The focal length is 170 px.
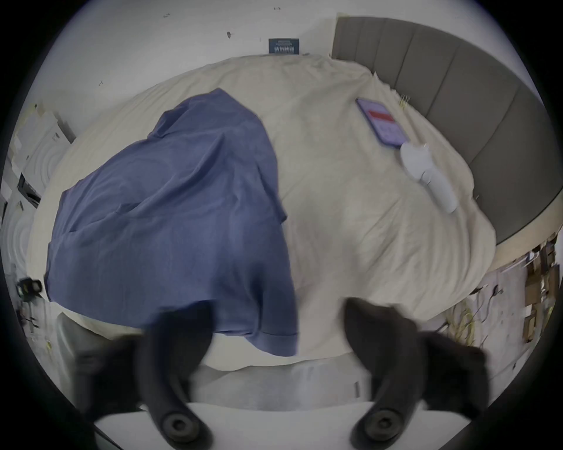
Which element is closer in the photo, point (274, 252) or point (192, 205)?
point (274, 252)

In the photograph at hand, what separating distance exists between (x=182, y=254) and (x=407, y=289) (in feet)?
0.922

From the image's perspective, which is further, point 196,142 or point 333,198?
point 196,142

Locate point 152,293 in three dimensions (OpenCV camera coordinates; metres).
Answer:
(-0.178, 0.094, 0.172)

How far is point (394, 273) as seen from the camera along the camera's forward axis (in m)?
0.150

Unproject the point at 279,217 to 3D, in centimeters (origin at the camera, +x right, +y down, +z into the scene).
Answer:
(-0.2, -0.8, 17.6)

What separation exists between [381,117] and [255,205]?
322 millimetres

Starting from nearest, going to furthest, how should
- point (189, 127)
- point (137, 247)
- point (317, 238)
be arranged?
point (317, 238) → point (137, 247) → point (189, 127)

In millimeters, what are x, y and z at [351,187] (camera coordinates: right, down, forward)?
(88, -48, 195)

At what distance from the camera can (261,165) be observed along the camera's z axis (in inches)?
8.08

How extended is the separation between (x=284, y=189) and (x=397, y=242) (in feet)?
0.489

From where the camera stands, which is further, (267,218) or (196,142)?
(196,142)

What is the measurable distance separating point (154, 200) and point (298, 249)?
228 mm

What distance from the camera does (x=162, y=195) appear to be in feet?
0.698

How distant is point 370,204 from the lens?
18.6 cm

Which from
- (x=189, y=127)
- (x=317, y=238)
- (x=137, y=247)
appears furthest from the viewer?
(x=189, y=127)

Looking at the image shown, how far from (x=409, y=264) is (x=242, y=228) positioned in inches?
8.04

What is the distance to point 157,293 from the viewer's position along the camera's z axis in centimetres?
17.3

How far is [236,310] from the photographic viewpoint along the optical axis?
16.8 cm

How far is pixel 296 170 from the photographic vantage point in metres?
0.205

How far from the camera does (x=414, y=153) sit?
19.4 cm

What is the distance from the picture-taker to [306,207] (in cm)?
18.4

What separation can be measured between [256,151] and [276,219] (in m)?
0.109
